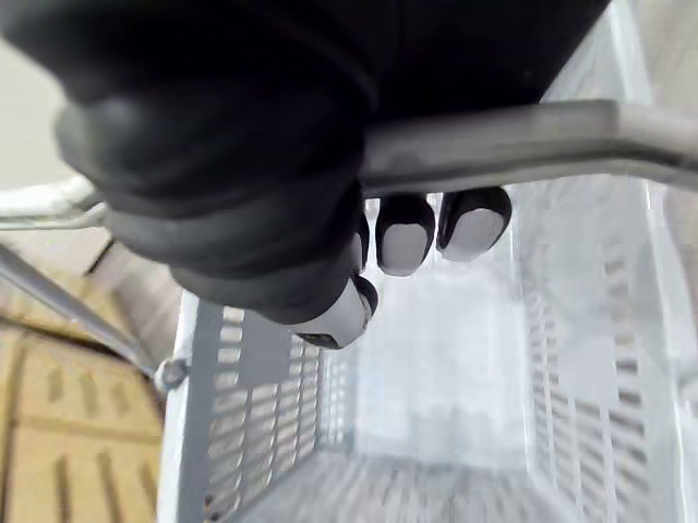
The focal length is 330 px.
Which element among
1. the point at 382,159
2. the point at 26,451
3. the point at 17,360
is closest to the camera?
the point at 382,159

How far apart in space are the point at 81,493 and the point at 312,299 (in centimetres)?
84.4

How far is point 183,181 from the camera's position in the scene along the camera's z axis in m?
0.05

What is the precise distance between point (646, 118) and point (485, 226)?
3.8 cm

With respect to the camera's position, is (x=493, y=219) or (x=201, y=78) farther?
(x=493, y=219)

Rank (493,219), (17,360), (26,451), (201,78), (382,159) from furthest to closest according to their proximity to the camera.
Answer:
(17,360) → (26,451) → (493,219) → (382,159) → (201,78)

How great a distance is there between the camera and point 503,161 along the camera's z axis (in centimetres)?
6.2

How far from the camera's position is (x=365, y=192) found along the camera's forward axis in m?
0.07

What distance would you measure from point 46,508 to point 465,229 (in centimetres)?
82.8

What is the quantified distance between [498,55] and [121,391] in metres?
1.36

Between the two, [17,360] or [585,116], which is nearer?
[585,116]

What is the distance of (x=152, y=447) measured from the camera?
886 mm

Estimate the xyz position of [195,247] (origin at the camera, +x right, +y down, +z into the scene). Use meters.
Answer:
(-0.025, -0.005, 0.057)

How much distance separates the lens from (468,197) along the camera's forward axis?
8.3 centimetres

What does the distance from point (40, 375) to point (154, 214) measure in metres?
1.28

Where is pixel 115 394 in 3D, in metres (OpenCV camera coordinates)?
(-0.731, 0.391, 1.068)

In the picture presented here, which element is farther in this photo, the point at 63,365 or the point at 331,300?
the point at 63,365

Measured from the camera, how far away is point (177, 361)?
0.523 ft

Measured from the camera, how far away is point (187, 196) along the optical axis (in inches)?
2.05

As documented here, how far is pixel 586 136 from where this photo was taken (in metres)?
0.06

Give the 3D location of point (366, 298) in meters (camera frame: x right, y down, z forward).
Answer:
(0.008, 0.007, 0.098)

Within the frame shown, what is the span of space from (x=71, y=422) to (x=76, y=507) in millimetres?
311

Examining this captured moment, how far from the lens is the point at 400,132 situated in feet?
0.20
